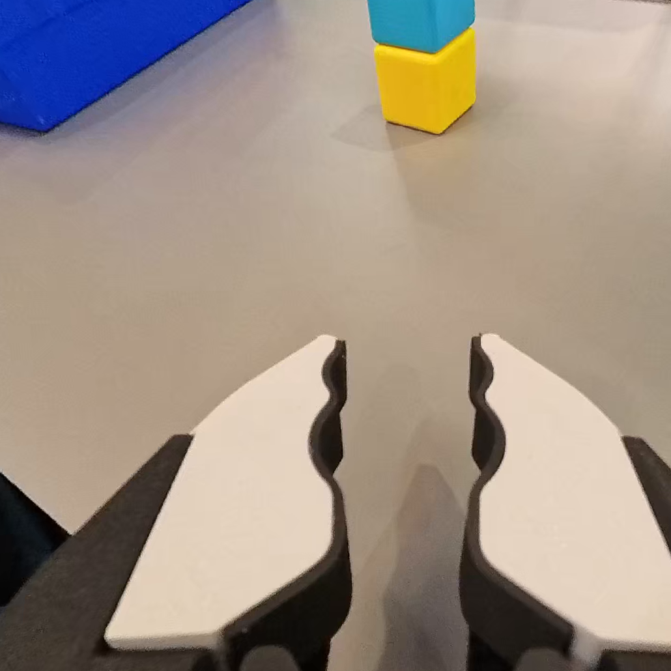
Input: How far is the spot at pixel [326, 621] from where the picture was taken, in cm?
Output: 7.1 cm
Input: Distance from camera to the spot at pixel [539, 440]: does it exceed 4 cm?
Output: yes
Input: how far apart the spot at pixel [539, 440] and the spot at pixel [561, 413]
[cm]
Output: 1.0 cm
